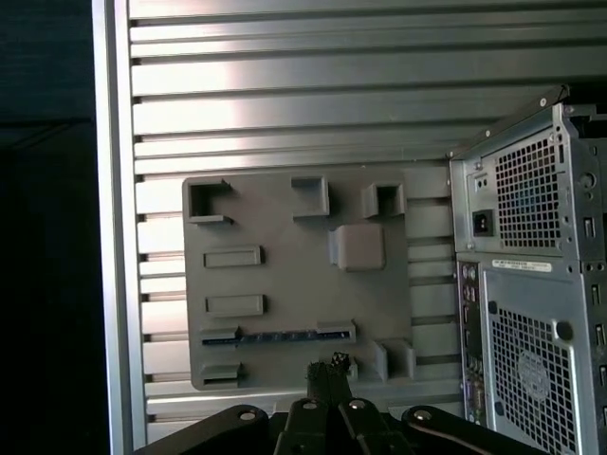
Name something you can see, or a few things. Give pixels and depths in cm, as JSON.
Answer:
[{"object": "grey fixture plate", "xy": [285, 219], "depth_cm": 36.9}]

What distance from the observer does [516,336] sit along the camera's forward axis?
27.5 centimetres

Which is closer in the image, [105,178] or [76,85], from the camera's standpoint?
[105,178]

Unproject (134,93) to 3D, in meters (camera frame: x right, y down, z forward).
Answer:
(-0.171, -0.141, 0.379)

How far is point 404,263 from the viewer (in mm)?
371

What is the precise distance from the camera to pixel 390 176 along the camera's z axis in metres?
0.376

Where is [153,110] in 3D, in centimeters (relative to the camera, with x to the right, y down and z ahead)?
(-15.1, -12.4, 37.9)

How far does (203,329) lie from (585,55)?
0.481 meters

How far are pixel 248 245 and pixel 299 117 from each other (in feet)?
0.459

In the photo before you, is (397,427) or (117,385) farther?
(117,385)

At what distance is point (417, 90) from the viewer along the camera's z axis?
0.383 m

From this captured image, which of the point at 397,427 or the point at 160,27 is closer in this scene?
the point at 397,427

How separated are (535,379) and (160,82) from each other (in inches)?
16.29

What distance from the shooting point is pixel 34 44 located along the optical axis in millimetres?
1239

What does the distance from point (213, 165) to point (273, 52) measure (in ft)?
0.429

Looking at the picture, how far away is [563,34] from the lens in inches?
15.31

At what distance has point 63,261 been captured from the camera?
1202mm

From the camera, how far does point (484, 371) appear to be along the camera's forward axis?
1.048ft
